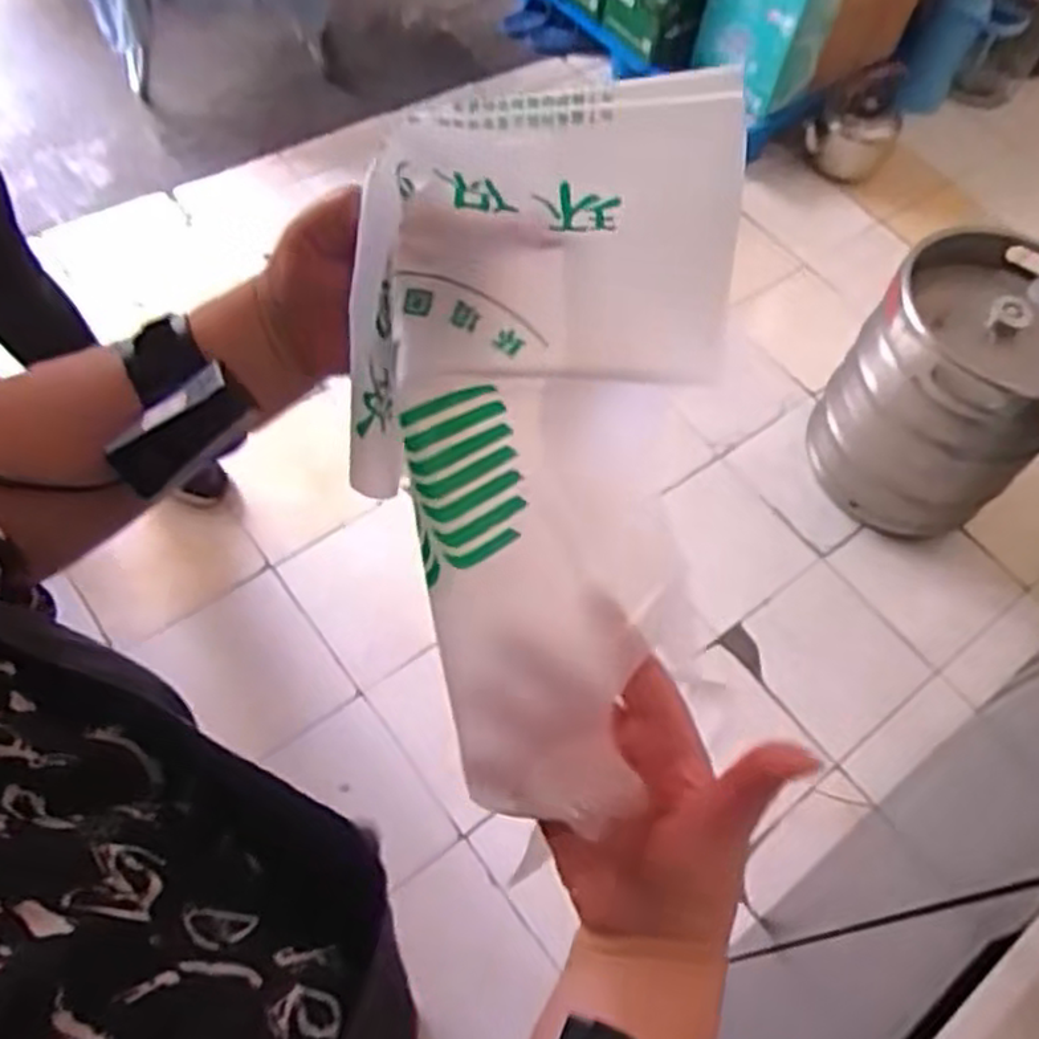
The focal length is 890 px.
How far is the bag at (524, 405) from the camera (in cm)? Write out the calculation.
Edge pixels: (569, 88), (489, 810)
True size ≈ 31.6 cm
Apparent size = √((569 - 489)² + (810 - 88)²) = 726 px
Distance = focal length × true size / apparent size = 890 × 31.6 / 726 = 38.7 cm
